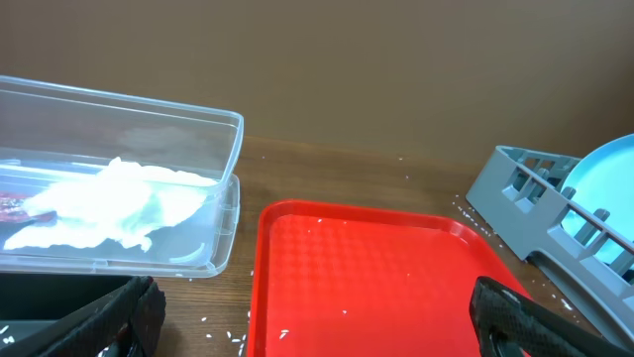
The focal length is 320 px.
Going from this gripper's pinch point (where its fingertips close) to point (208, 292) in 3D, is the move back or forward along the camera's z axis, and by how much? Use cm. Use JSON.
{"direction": "forward", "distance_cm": 19.6}

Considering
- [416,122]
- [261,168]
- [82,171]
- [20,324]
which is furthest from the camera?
[416,122]

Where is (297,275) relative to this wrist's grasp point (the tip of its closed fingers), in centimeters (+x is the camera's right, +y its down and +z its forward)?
(-2.0, 6.4, 23.2)

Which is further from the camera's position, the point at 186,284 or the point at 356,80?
the point at 356,80

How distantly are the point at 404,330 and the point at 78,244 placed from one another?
0.998 ft

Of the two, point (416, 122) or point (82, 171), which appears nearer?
point (82, 171)

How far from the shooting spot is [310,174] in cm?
52.3

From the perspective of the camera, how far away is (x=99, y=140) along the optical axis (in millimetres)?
415

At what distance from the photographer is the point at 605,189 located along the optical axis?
434 mm

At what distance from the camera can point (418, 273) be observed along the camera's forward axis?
0.364m

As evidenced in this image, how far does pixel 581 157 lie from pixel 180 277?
850 mm

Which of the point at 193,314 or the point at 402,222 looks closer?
the point at 193,314

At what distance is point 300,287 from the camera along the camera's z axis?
1.034 feet

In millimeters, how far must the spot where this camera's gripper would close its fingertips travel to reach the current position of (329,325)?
211

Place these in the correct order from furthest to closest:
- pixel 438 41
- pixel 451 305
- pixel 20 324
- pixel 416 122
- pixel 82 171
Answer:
pixel 416 122 → pixel 438 41 → pixel 82 171 → pixel 451 305 → pixel 20 324

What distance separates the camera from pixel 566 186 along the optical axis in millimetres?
458

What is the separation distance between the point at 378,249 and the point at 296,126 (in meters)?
0.307

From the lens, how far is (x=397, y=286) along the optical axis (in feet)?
1.118

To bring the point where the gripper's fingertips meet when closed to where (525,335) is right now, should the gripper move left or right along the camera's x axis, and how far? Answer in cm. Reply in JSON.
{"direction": "right", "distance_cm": 4.7}

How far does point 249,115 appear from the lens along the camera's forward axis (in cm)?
58.4

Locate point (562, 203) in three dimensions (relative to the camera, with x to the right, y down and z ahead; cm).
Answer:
(29.6, 3.0, 38.5)

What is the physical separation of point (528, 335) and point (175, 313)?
0.268m

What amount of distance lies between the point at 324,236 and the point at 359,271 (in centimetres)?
6.3

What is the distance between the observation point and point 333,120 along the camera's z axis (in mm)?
608

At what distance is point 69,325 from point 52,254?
28.5 centimetres

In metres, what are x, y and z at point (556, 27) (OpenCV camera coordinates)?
(0.424, -0.270, 0.566)

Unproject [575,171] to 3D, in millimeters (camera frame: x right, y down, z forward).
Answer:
(372, -12, 460)
